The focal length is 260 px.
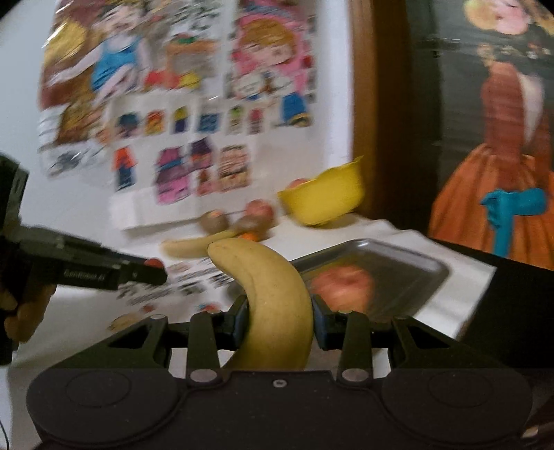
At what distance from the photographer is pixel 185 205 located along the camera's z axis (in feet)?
1.673

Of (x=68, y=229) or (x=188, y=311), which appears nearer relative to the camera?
(x=188, y=311)

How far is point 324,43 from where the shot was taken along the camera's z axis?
0.582 meters

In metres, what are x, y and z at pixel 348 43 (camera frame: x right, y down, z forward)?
(0.197, -0.559, 0.562)

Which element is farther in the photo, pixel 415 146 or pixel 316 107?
pixel 415 146

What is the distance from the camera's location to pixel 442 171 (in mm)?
687

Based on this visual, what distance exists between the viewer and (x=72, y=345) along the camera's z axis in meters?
0.205

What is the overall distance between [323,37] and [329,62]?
85 mm

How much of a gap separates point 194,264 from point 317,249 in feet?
0.729

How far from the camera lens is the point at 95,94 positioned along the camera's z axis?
326 mm

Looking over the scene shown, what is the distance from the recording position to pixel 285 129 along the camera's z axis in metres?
0.607

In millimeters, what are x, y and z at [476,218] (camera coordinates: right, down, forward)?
(631, -66, 652)

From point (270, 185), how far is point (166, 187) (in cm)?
25.7

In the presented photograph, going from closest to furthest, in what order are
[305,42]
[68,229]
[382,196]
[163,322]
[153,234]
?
[163,322]
[68,229]
[153,234]
[305,42]
[382,196]

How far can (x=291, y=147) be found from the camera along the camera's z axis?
0.636 m

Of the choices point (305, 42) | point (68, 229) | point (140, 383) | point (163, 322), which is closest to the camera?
point (140, 383)

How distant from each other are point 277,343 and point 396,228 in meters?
0.818

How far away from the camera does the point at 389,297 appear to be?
1.033 feet

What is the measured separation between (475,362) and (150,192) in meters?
0.528

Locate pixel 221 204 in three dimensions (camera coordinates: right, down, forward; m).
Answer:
(-0.129, -0.077, 0.565)

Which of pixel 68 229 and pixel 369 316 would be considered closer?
pixel 369 316

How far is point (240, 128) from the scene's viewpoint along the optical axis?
53.4cm

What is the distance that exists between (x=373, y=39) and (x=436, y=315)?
0.682 m
